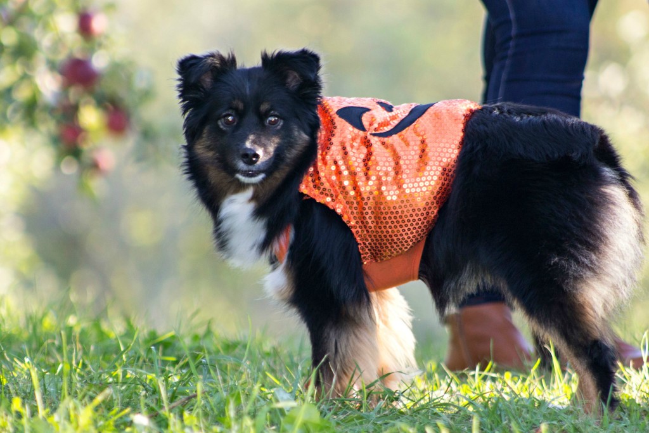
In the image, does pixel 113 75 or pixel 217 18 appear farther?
pixel 217 18

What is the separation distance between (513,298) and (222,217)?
156cm

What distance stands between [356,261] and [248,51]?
31.0 m

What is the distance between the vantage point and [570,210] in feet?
16.5

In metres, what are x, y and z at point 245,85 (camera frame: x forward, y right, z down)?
(5.81, -0.36, -0.59)

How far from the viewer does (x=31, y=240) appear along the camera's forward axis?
3475 cm

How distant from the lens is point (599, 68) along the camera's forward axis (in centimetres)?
2491

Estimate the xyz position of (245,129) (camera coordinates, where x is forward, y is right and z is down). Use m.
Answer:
(5.72, -0.35, -0.39)

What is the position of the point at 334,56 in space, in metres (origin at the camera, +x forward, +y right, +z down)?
(36.16, 0.30, -4.54)

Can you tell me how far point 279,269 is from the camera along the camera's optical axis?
18.5ft

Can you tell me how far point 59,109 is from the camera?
8.19 meters

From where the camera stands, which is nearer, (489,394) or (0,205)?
(489,394)

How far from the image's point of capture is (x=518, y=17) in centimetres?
586

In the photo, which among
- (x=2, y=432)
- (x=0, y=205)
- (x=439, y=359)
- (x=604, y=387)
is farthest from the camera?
(x=0, y=205)

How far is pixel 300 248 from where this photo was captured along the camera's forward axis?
18.0 feet

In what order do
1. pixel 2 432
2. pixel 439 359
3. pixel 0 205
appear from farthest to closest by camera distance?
pixel 0 205 > pixel 439 359 > pixel 2 432

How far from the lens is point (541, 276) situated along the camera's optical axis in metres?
5.06

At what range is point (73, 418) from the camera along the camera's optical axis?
3816 mm

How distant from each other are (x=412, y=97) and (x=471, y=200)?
1164 inches

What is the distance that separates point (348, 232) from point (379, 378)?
66 cm

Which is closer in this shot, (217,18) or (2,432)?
(2,432)

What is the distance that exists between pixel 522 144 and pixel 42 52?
3.79m

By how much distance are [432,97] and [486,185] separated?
1165 inches
